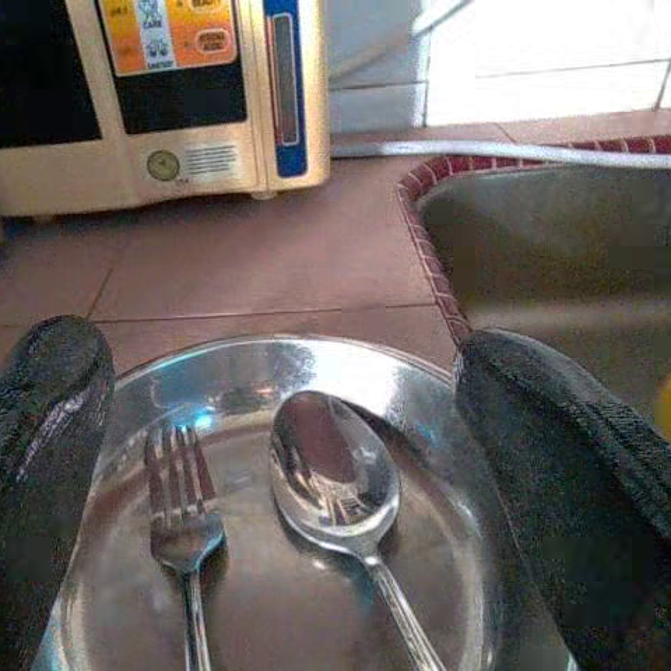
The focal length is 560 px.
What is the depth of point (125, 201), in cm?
34.5
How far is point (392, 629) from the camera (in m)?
0.153
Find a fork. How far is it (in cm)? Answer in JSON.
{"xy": [182, 522], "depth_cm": 18.2}
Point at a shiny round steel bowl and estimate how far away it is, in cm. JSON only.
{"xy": [439, 462], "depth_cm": 18.0}
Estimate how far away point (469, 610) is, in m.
0.152
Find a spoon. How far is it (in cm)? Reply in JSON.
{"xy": [338, 481], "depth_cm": 17.7}
